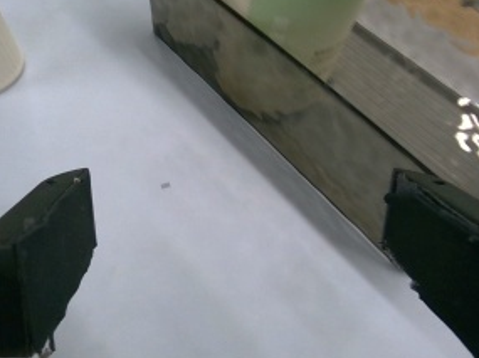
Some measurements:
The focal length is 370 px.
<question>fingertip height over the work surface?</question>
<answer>10.7 cm</answer>
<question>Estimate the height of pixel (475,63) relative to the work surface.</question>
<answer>2.6 cm</answer>
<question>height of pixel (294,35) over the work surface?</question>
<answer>7.8 cm</answer>
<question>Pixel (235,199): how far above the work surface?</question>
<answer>0.0 cm</answer>
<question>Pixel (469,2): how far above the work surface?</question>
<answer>5.8 cm</answer>
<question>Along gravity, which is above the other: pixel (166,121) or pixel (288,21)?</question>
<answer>pixel (288,21)</answer>
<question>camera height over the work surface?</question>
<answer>20.9 cm</answer>
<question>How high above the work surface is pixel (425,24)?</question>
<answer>3.0 cm</answer>
